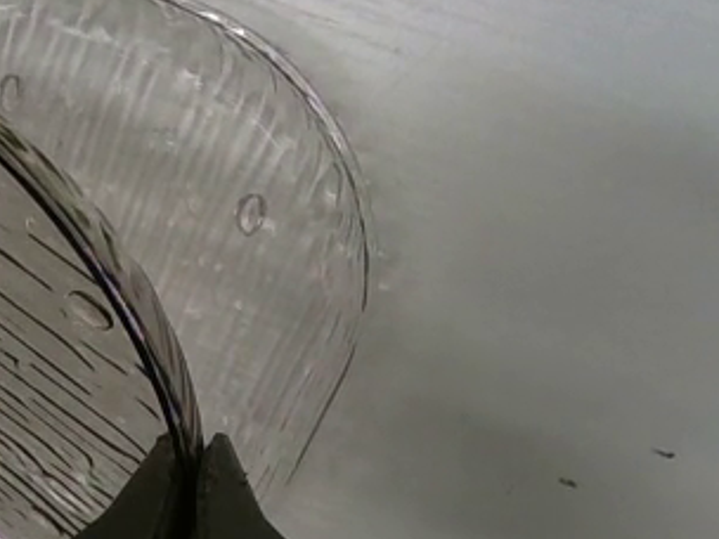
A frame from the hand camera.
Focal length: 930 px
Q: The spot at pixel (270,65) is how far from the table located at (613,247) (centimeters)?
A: Roughly 8.3 centimeters.
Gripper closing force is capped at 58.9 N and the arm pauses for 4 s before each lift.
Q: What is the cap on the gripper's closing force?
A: The gripper's closing force is capped at 58.9 N.
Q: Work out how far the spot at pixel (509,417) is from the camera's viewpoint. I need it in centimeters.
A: Roughly 21.9 centimeters.
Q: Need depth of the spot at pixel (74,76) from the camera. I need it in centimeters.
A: Roughly 21.6 centimeters.
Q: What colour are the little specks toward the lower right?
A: Black or very dark
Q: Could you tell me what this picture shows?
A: A close-up of clear, ribbed, curved material on the left, with a dark pointed shape at the bottom edge and a plain pale grey surface with a couple of dark specks on the right.
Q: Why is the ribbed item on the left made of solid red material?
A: It isn't red; the ribbed item on the left is clear and see-through.
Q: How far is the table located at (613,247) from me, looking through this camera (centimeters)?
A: Roughly 20.5 centimeters.
